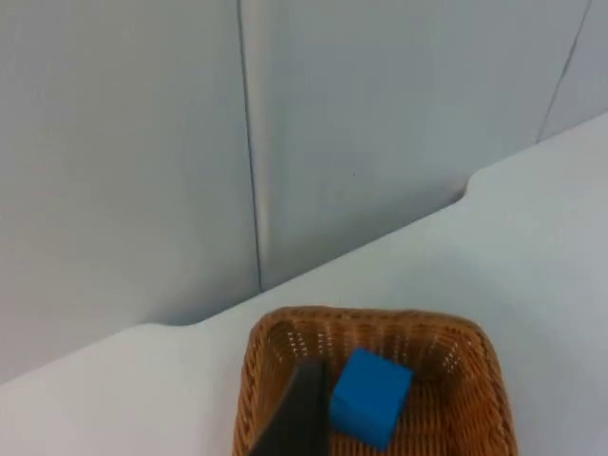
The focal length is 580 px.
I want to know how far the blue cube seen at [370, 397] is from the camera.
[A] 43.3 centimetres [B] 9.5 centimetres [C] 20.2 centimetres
A
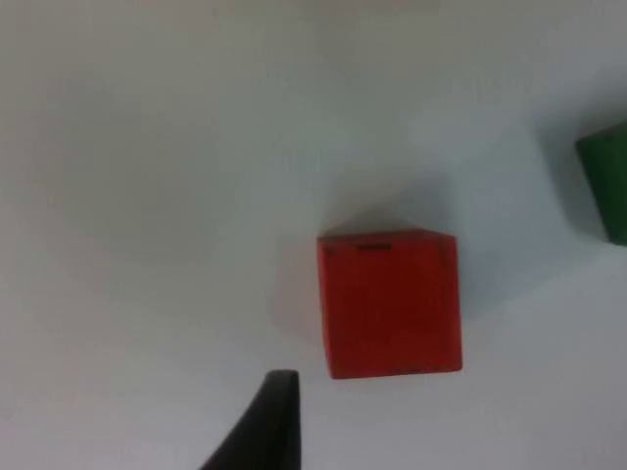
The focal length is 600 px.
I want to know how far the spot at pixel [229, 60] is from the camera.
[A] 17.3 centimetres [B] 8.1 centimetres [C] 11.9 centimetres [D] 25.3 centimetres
D
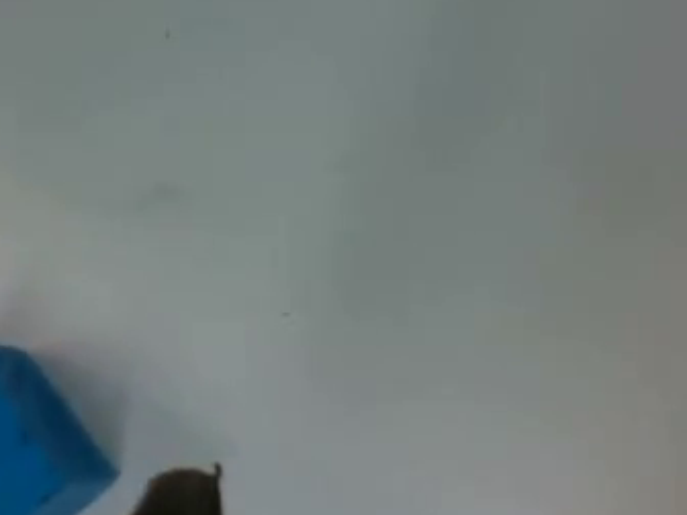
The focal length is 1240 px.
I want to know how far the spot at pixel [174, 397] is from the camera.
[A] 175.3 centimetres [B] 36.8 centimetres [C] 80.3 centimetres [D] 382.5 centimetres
B
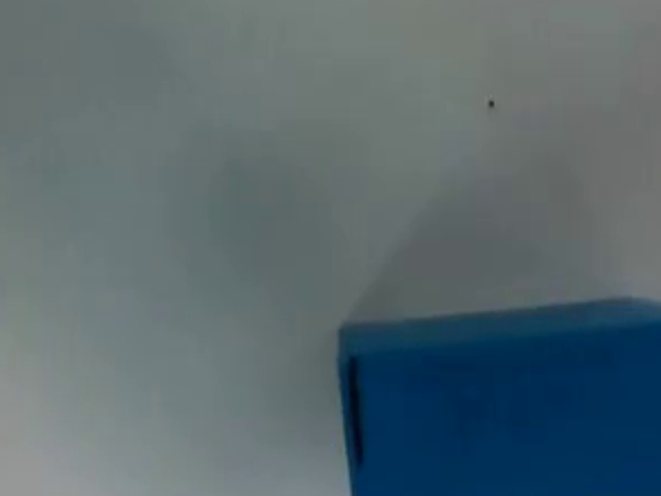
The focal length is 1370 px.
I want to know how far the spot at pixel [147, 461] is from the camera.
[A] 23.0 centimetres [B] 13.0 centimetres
A
